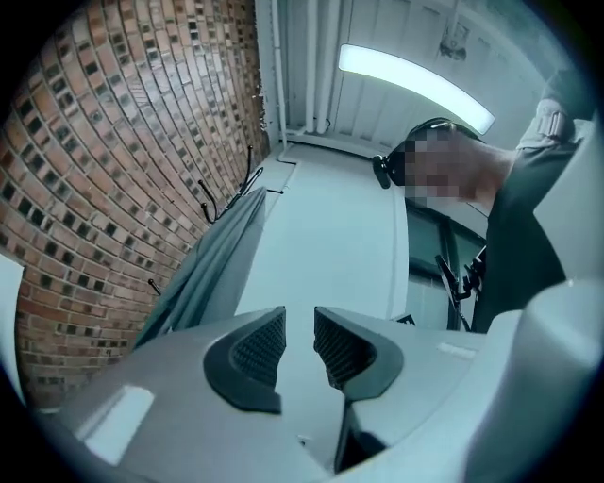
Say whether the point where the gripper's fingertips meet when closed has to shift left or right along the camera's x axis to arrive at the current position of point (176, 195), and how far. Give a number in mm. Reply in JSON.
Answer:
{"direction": "left", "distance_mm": 659}

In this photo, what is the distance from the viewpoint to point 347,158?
1378 mm

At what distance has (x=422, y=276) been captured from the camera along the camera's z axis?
1163 mm

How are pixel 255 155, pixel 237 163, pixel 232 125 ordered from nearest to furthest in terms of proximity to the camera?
pixel 232 125, pixel 237 163, pixel 255 155

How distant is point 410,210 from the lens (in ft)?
5.22

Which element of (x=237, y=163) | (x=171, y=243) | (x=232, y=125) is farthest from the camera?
(x=237, y=163)

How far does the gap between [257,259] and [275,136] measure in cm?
135.8

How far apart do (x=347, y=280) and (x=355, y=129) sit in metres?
1.59

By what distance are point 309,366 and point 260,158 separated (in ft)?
5.41

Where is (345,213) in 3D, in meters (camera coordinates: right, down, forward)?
(0.330, -0.200, 1.026)

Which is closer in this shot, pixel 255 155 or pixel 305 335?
pixel 305 335

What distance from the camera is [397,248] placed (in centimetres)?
89.4

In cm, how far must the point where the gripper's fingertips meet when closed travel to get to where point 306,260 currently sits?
74.8

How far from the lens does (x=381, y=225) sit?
0.99 metres

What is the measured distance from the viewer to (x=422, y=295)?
42.87 inches

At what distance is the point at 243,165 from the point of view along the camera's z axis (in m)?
1.05

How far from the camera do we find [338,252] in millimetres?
884

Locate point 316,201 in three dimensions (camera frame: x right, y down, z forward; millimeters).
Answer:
(116, -303, 1074)

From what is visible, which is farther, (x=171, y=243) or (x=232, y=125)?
(x=232, y=125)

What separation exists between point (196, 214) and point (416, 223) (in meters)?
2.25

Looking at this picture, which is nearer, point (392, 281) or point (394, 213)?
point (392, 281)

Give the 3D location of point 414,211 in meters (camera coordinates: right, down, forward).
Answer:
(1.513, -0.384, 1.592)

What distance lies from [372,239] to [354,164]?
87.5 cm

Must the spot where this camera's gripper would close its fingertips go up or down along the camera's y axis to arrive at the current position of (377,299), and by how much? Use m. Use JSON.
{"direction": "down", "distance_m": 0.299}

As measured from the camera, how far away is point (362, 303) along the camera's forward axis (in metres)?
0.74

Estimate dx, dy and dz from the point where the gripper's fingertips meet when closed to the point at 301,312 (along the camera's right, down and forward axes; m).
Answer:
(-0.009, 0.339, 0.610)

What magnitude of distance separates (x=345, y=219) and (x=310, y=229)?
0.927 ft
